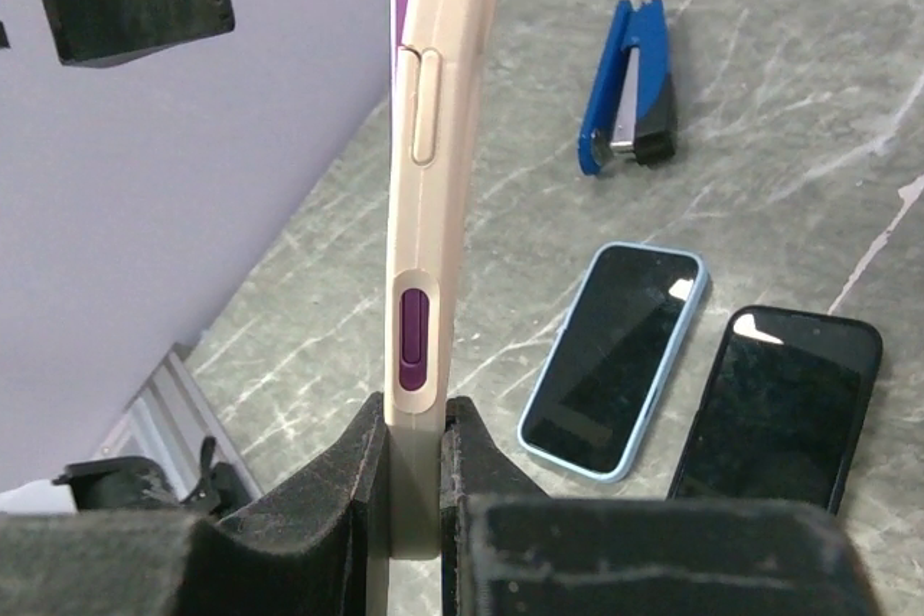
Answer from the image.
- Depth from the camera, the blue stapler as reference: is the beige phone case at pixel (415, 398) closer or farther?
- Closer.
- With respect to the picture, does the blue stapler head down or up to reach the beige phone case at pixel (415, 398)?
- Down.
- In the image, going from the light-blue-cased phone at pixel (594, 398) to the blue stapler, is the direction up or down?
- Up.
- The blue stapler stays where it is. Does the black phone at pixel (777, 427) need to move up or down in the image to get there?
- Up.
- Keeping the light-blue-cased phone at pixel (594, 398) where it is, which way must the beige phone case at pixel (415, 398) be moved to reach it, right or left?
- Right.
